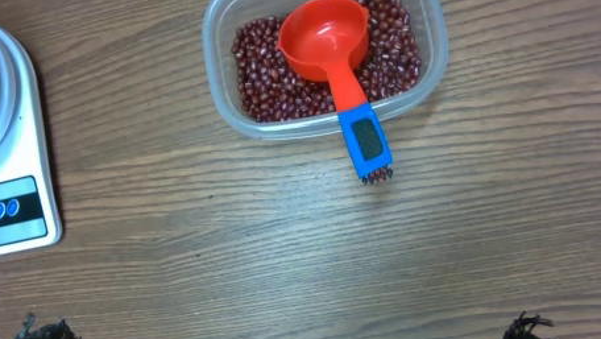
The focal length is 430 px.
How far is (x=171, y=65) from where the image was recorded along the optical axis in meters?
0.383

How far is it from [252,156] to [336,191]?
0.253 ft

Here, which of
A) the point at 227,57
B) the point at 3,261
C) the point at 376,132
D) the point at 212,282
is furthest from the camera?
the point at 3,261

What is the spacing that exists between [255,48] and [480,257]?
23.7 centimetres

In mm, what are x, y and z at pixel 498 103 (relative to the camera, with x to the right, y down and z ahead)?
(154, -51, 338)

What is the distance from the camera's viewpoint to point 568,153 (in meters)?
0.327

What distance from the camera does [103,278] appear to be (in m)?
0.372

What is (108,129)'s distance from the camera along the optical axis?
385mm

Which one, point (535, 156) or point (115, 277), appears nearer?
point (535, 156)

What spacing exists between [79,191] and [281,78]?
213 mm

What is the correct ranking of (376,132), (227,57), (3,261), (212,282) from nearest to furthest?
(376,132) < (227,57) < (212,282) < (3,261)

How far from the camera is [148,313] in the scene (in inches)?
14.26

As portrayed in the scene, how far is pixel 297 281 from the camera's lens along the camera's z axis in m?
0.346

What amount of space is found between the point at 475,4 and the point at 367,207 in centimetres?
18.4

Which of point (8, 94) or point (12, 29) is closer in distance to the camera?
point (8, 94)

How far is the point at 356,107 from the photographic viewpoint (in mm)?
272

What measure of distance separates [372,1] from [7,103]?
0.314m

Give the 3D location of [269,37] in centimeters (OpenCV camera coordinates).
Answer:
(-2.4, -10.1, 33.5)

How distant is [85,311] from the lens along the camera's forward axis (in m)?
0.371

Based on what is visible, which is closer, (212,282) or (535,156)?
(535,156)

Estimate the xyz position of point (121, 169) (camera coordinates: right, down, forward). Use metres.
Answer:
(-0.160, 0.000, 0.380)

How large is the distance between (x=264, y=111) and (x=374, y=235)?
131 mm

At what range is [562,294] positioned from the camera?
12.46 inches
